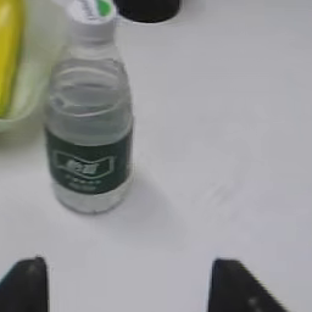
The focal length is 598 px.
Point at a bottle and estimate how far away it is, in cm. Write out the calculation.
Position in the image: (90, 109)
Opposite edges: (45, 105), (132, 105)
Apparent size = 132 - 45 = 87 px
True size ≈ 5.8 cm
Depth = focal length × true size / apparent size = 598 × 5.8 / 87 = 39.9 cm
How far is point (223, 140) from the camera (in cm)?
52.3
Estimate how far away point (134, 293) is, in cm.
41.4
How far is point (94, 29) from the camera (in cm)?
35.5
